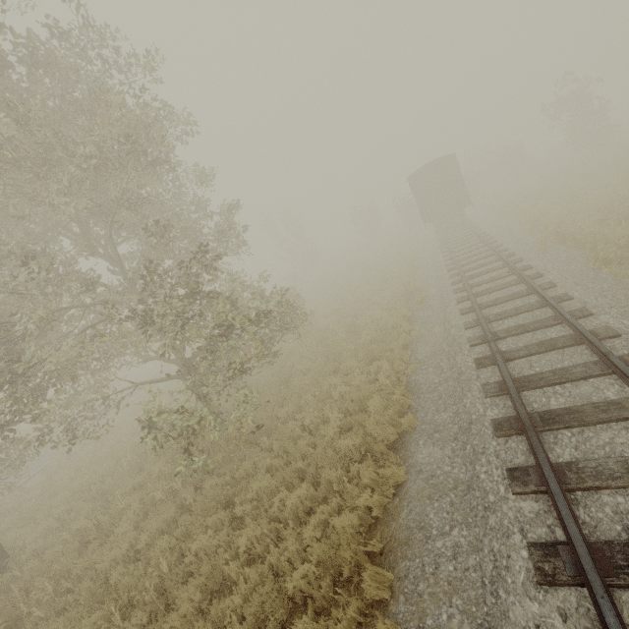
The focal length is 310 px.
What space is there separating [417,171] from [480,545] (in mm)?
23327

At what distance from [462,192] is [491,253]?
10843mm

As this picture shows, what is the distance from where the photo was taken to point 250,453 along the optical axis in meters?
8.91

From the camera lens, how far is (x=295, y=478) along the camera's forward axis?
698 centimetres

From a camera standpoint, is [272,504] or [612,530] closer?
[612,530]

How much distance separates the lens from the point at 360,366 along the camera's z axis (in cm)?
1059

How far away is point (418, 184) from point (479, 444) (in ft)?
71.1

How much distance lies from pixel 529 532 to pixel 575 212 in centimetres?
1567

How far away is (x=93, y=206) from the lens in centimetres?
992

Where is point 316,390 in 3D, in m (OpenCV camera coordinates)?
(0.08, 2.54, 10.50)

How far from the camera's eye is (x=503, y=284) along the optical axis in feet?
33.1

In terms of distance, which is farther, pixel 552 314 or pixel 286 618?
pixel 552 314

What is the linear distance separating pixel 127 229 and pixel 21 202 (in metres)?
2.98

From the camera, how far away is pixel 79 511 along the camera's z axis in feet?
33.5

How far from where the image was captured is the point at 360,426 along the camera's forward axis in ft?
25.1

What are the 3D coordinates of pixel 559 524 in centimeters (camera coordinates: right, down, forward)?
(279, 239, 358)

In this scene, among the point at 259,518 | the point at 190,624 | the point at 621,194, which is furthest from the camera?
the point at 621,194

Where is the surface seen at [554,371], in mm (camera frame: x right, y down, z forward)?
(4334, 1019, 5672)

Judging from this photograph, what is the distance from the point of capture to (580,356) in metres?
5.79

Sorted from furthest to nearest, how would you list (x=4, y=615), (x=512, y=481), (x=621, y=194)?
(x=621, y=194) → (x=4, y=615) → (x=512, y=481)

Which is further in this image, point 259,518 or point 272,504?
point 272,504

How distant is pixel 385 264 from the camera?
2452 cm
